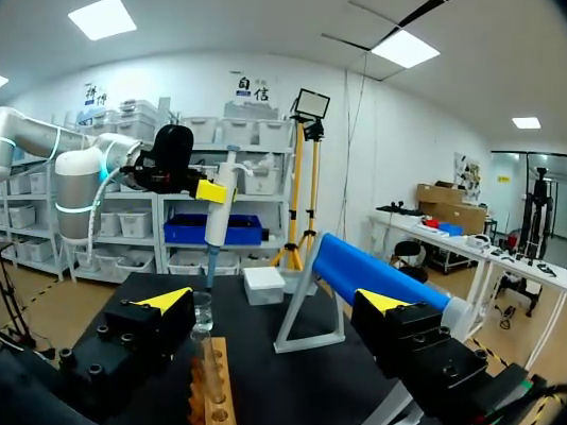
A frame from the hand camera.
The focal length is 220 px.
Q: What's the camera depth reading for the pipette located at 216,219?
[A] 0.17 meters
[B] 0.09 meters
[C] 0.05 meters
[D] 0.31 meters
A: D
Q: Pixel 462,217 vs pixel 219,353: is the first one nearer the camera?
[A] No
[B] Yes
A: A
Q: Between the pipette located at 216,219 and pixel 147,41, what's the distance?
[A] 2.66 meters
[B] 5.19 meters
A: A
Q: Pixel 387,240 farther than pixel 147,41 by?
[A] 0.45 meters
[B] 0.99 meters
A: B
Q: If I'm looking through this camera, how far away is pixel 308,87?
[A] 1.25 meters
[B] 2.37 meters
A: B
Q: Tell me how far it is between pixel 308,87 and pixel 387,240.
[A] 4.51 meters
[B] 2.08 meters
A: B
